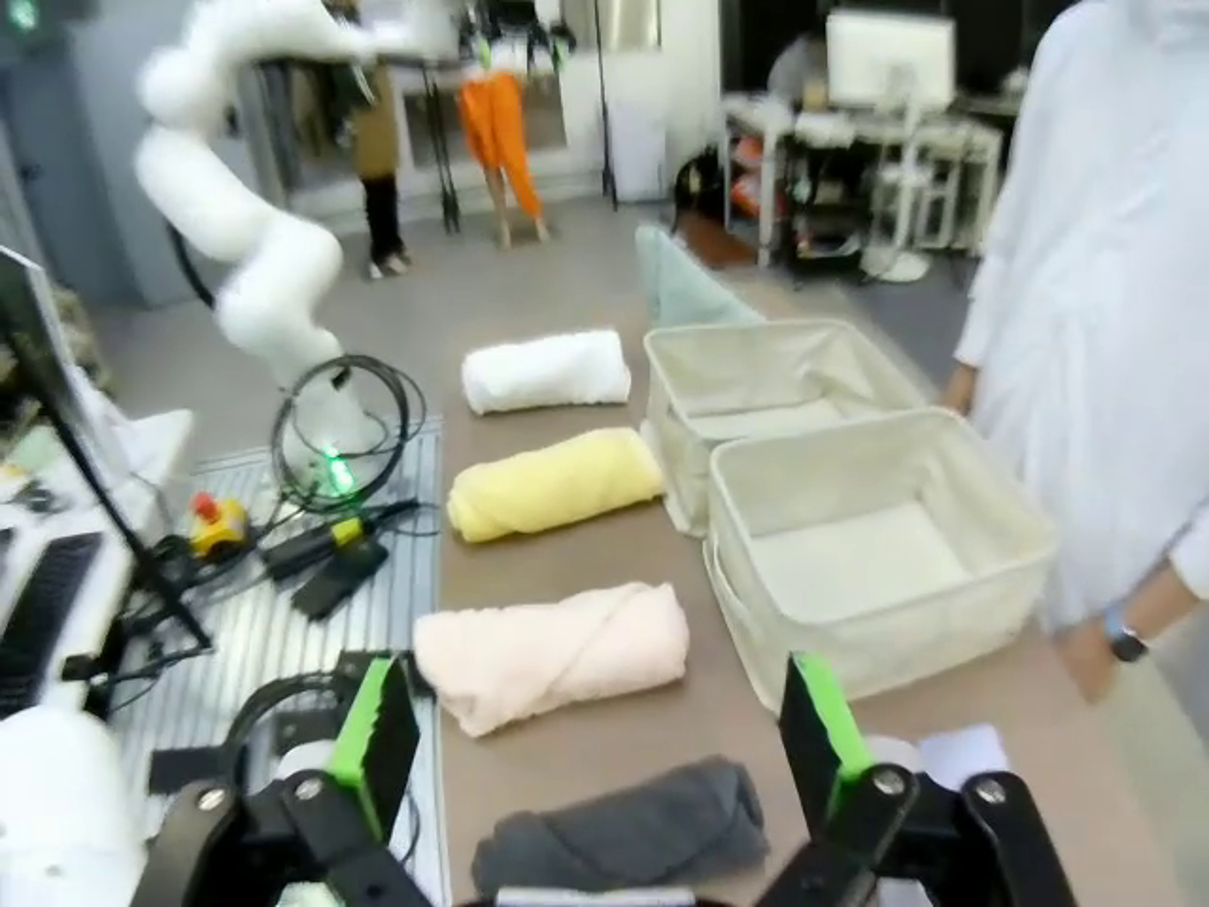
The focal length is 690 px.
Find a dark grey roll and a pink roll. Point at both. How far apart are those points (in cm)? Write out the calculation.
Dark grey roll: pixel (622, 832), depth ≈ 42.4 cm
Pink roll: pixel (554, 650), depth ≈ 54.8 cm
Offset across the image ≈ 11.3 cm
Depth offset = 54.8 - 42.4 = 12.4 cm
Distance = √(offset across the image² + depth offset²) = √(11.3² + 12.4²) = 16.8 cm
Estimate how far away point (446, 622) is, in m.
0.575
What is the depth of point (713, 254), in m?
3.371
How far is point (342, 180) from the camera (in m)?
3.867
